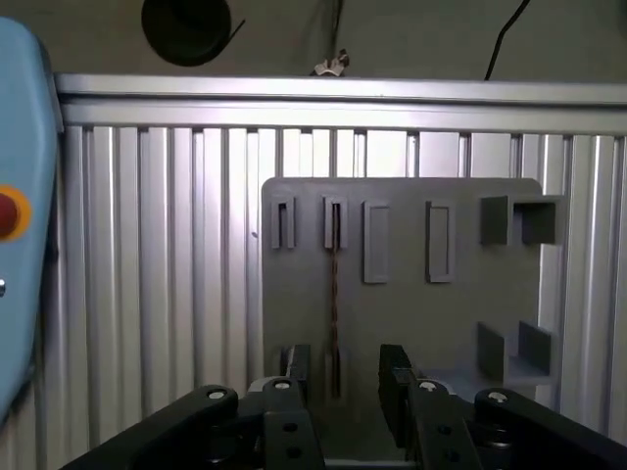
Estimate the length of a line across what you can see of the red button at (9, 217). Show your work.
True size ≈ 2.4 cm
Edge pixels: (9, 197), (9, 234)
Apparent size = 234 − 197 = 37 px
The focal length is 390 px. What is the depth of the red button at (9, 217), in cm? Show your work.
Distance = focal length × true size ÷ apparent size = 390 × 2.4 ÷ 37 = 25.3 cm
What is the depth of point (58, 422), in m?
0.290
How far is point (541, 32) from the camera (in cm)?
107.8
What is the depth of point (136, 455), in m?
0.079
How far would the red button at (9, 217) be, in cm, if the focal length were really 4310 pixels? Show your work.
Distance = focal length × true size ÷ apparent size = 4310 × 2.4 ÷ 37 = 279.6 cm
